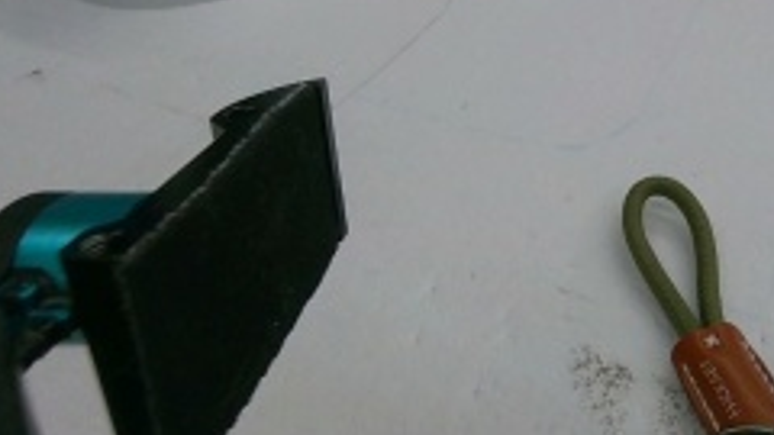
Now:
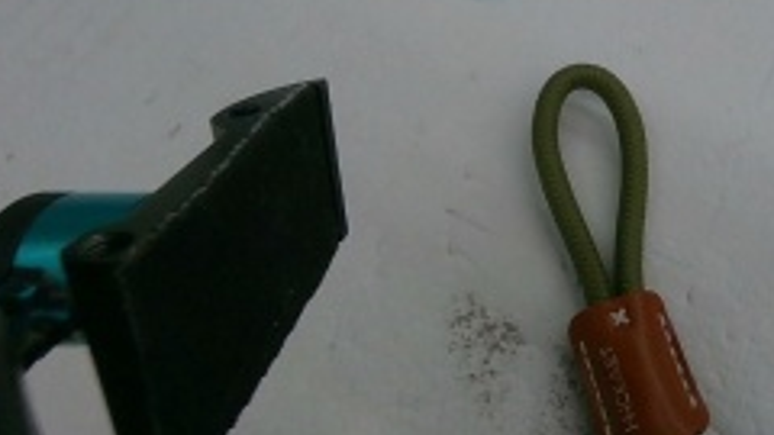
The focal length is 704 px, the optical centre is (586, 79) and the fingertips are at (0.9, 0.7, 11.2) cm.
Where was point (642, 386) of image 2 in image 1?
[738, 385]
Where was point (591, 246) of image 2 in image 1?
[679, 298]
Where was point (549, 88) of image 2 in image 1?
[633, 192]
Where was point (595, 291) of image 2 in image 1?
[687, 329]
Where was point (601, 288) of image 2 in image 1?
[691, 326]
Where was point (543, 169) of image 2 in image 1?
[633, 246]
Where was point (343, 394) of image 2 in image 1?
[489, 426]
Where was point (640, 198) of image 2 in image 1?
[713, 264]
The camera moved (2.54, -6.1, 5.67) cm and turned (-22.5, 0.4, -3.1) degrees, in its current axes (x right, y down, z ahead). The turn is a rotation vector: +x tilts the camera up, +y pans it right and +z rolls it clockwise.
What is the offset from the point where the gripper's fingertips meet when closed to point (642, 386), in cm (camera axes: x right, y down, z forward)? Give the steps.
Match in image 1: (738, 385)
Lens distortion: small
Corrected for the turn = (738, 385) rotated by (22.5, -0.4, 3.1) degrees = (712, 98)
Disparity in y = 98 - 386 = -288 px
Pixels from centre = 98 - 79 = 19 px
Depth = (focal length * move down - pixels from centre * move ahead) / disparity = (704 * (-6.1) - 19 * 5.67) / (-288) = (-4294.4 - 107.73) / (-288) = -4402.13 / (-288) = 15.3 cm
Right of the camera = (x - centre x) * depth / focal length = (642 - 586) * 15.3 / 704 = 1.2 cm
Down from the camera = (y - centre y) * depth / focal length = (386 - 79) * 15.3 / 704 = 6.7 cm
Offset = (right, down, depth) - fingertips = (1.2, 6.7, 15.3) - (0.9, 0.7, 11.2) = (0.3, 6.0, 4.1) cm
Would closing now pinch that exact spot? no
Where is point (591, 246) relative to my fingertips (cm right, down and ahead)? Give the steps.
Match in image 1: (679, 298)
Lens distortion: small
Corrected for the turn = (679, 298) rotated by (22.5, -0.4, 3.1) degrees = (666, 19)
Disparity in y = 19 - 246 = -227 px
Pixels from centre = 19 - 79 = -60 px
Depth = (focal length * move down - pixels from centre * move ahead) / disparity = (704 * (-6.1) - (-60) * 5.67) / (-227) = (-4294.4 - (-340.2)) / (-227) = -3954.2 / (-227) = 17.4 cm
Right of the camera = (x - centre x) * depth / focal length = (591 - 586) * 17.4 / 704 = 0.1 cm
Down from the camera = (y - centre y) * depth / focal length = (246 - 79) * 17.4 / 704 = 4.1 cm
Offset = (right, down, depth) - fingertips = (0.1, 4.1, 17.4) - (0.9, 0.7, 11.2) = (-0.8, 3.4, 6.2) cm
Would closing now pinch that exact spot? no
